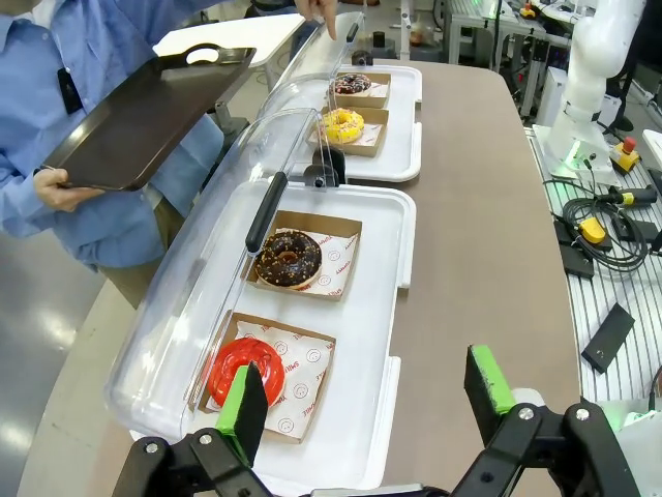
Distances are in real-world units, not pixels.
Q1. Say how far the spot at column 344, row 412 is from the spot at column 423, row 176.
A1. 18.5 inches.

Q2. Say how far the spot at column 82, row 60 is from the spot at column 358, row 197.
A2. 19.7 inches.

Q3. Say how far the spot at column 248, row 281 is from the spot at column 20, row 320.
A3. 70.8 inches.

Q4. Can you tell how far the spot at column 20, row 320 is from the camera?
A4. 58.5 inches.

Q5. Depth to the spot at column 82, row 60, please.
A5. 17.2 inches.

Q6. Pick the nearer of the spot at column 358, row 197 and the spot at column 248, row 281.
A6. The spot at column 248, row 281.

Q7. Estimate the distance between the camera and the spot at column 351, row 145.
A7. 27.3 inches.

